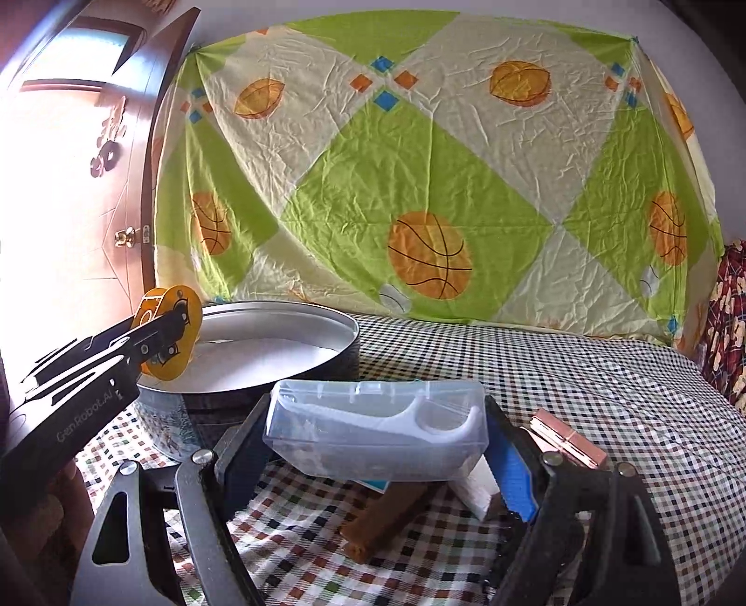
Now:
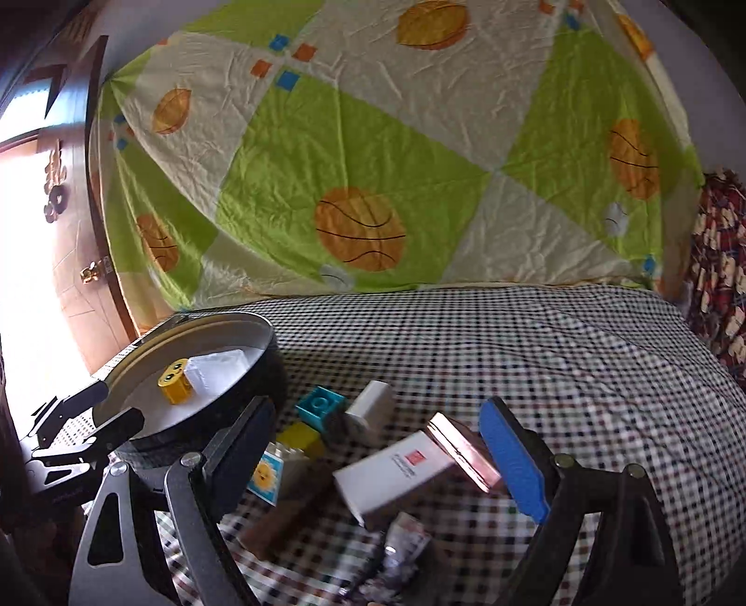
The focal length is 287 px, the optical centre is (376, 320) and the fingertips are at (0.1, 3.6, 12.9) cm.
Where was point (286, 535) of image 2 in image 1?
[394, 531]
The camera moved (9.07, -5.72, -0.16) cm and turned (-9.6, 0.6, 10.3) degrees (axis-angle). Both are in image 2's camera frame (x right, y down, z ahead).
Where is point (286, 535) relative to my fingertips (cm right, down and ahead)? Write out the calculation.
Same point in image 1: (394, 531)
Lens distortion: too large to triangulate
Depth ≈ 15.0 cm
Right of the camera ≈ -6.2 cm
Down from the camera ≈ 14.8 cm
From the fingertips = (right, down, depth) - fingertips = (-6.2, 14.8, 15.0) - (0.1, 3.6, 12.9) = (-6.3, 11.2, 2.1) cm
Would closing now pinch that exact spot? no
